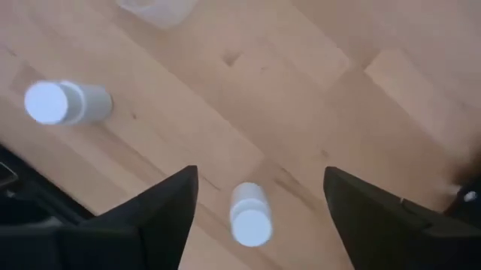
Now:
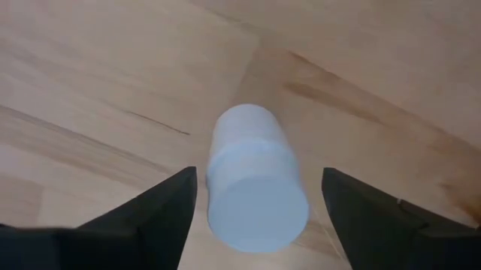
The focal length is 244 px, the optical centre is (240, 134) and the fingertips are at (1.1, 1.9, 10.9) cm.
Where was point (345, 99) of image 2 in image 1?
[300, 194]
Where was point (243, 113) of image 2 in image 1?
[252, 187]
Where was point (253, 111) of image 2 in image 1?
[253, 186]
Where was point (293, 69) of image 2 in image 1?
[277, 172]
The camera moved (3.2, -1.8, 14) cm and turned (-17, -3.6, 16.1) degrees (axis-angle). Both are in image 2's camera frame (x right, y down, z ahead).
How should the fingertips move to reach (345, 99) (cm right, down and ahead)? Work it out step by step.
In image 1: (300, 194)
Lens distortion: small
With the camera's turn undone = (300, 194) rotated by (17, 3.6, -16.1) degrees = (319, 101)
Shift in x = 319 - 345 = -26 px
Pixels from centre = 319 - 240 = 79 px
Depth = (focal length * move right - pixels from centre * move ahead) / shift = (244 * 3.2 - 79 * 14) / (-26) = (780.8 - 1106) / (-26) = -325.2 / (-26) = 12.5 cm
Right of the camera = (x - centre x) * depth / focal length = (345 - 240) * 12.5 / 244 = 5.4 cm
Down from the camera = (y - centre y) * depth / focal length = (99 - 134) * 12.5 / 244 = -1.8 cm
From the fingertips = (right, down, depth) - fingertips = (5.4, -1.8, 12.5) - (1.1, 1.9, 10.9) = (4.3, -3.7, 1.6) cm
If I closed now, would that point be between the fingertips? no
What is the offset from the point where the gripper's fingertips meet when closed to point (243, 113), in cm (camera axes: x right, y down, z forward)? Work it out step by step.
In image 1: (252, 187)
Lens distortion: small
With the camera's turn undone = (252, 187) rotated by (17, 3.6, -16.1) degrees = (271, 107)
Shift in x = 271 - 243 = 28 px
Pixels from centre = 271 - 240 = 31 px
Depth = (focal length * move right - pixels from centre * move ahead) / shift = (244 * 3.2 - 31 * 14) / 28 = (780.8 - 434) / 28 = 346.8 / 28 = 12.4 cm
Right of the camera = (x - centre x) * depth / focal length = (243 - 240) * 12.4 / 244 = 0.2 cm
Down from the camera = (y - centre y) * depth / focal length = (113 - 134) * 12.4 / 244 = -1.1 cm
From the fingertips = (right, down, depth) - fingertips = (0.2, -1.1, 12.4) - (1.1, 1.9, 10.9) = (-0.9, -3.0, 1.5) cm
If I closed now, would that point be between the fingertips? no
